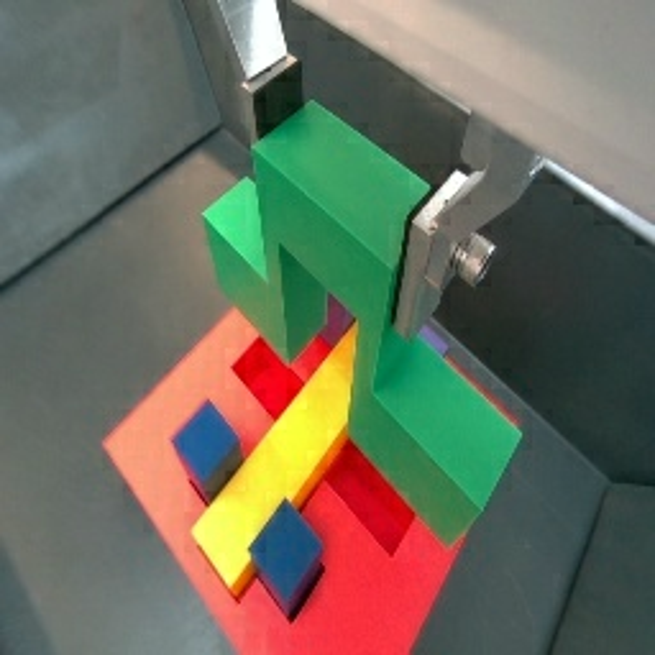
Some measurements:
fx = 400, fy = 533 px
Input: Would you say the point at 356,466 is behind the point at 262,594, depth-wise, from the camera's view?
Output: Yes.
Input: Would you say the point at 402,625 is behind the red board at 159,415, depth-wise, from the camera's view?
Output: No.
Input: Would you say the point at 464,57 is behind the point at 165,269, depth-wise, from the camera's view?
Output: No.
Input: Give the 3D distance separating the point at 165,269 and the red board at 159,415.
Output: Estimated: 16.7cm.
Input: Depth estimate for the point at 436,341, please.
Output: 28.3cm or so.
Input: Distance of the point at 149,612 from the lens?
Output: Close to 29.7cm.
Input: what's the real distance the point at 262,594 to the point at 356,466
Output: About 10.2cm.
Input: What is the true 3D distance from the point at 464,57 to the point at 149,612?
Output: They're about 33.8cm apart.
